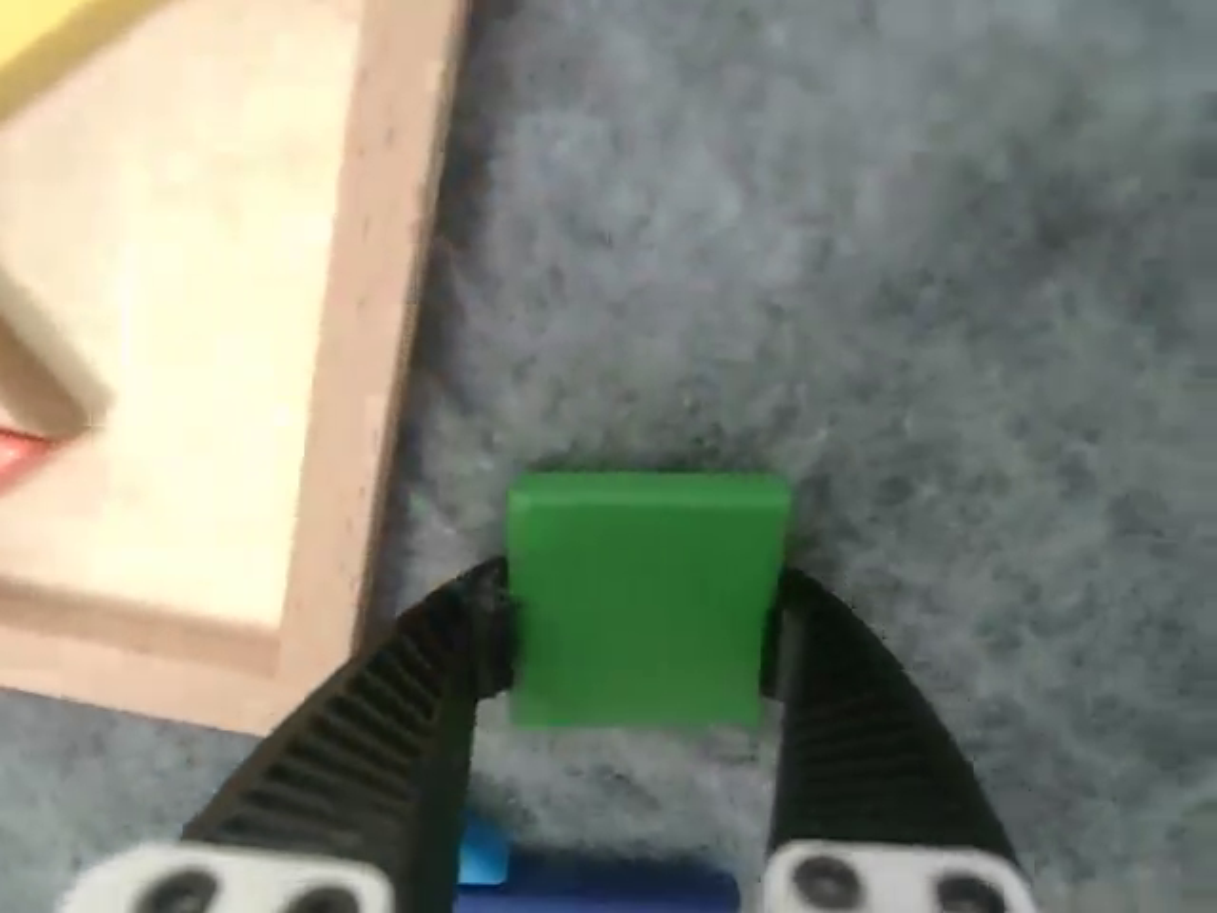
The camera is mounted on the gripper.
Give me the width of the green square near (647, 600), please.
3.3 centimetres or so.
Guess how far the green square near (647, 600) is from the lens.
The green square near (647, 600) sits about 10.7 centimetres away.
